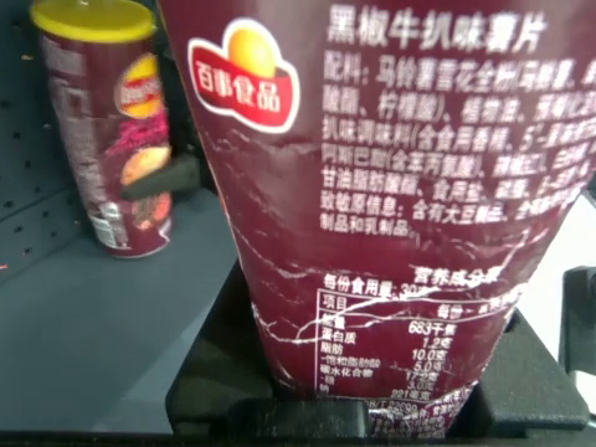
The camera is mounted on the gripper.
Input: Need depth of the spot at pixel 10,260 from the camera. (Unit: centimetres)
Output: About 34 centimetres
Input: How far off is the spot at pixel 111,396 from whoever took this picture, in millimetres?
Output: About 283 millimetres
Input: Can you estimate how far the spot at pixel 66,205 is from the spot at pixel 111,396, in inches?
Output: About 7 inches
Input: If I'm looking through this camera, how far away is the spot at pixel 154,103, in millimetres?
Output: About 300 millimetres
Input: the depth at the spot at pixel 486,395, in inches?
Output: About 3 inches
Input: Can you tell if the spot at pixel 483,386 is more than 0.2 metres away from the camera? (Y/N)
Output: N
